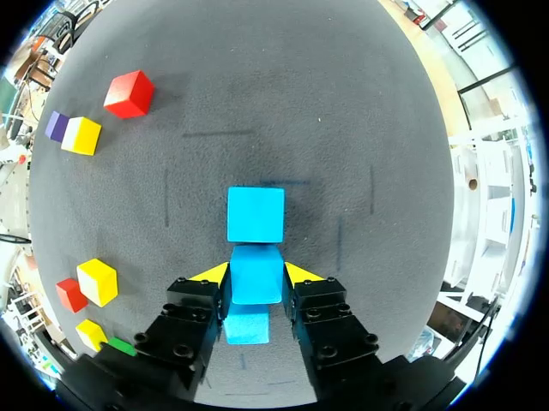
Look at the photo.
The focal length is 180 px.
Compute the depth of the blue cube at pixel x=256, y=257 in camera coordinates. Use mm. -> 96 millimetres
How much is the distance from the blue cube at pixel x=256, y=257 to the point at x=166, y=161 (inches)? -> 3.7 inches
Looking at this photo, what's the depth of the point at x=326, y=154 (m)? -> 0.129 metres
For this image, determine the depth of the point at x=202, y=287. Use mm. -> 71 millimetres
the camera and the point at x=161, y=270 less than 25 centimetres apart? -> yep
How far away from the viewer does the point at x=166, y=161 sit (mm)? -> 120 millimetres
